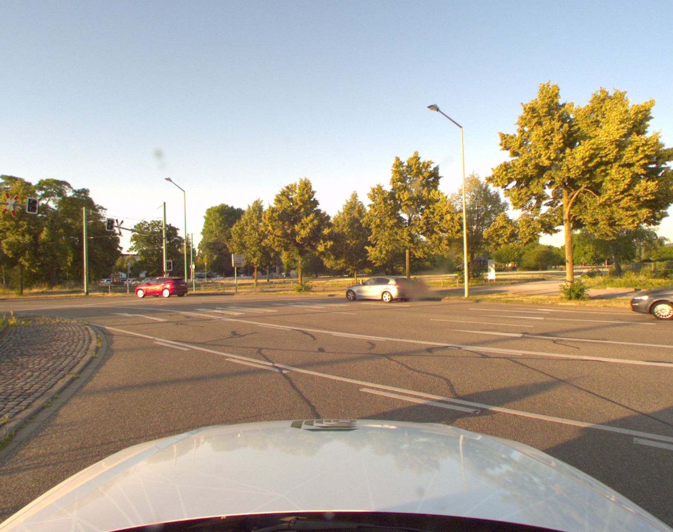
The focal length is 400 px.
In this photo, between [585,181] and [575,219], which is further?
[575,219]

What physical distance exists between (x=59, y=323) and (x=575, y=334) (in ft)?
49.2

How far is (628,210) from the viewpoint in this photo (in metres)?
20.3

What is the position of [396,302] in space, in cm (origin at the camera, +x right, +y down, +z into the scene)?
(306, 187, 2111)

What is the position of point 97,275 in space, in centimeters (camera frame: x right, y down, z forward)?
(-3511, 134, 5715)

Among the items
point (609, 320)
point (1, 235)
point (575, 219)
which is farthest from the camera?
point (1, 235)

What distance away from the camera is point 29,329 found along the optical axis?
11.0 metres

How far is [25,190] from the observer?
127 feet

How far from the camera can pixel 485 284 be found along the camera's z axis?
1273 inches

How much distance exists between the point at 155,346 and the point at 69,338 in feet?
8.61

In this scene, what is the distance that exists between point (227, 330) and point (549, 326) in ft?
29.0

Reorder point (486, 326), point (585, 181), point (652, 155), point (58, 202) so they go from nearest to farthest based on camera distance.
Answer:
point (486, 326) < point (652, 155) < point (585, 181) < point (58, 202)

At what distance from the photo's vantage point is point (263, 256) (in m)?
44.5

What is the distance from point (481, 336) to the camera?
963cm

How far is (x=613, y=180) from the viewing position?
16.7 metres

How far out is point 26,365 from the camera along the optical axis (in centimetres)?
631

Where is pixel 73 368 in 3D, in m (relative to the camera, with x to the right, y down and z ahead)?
(-4.24, 1.63, 6.24)

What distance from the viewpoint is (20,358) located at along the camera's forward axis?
6.90 m

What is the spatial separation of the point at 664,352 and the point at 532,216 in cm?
1477

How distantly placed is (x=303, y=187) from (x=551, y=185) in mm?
18593

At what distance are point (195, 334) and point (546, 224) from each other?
17.8 metres

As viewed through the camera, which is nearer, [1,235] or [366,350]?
[366,350]

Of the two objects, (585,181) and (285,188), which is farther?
(285,188)
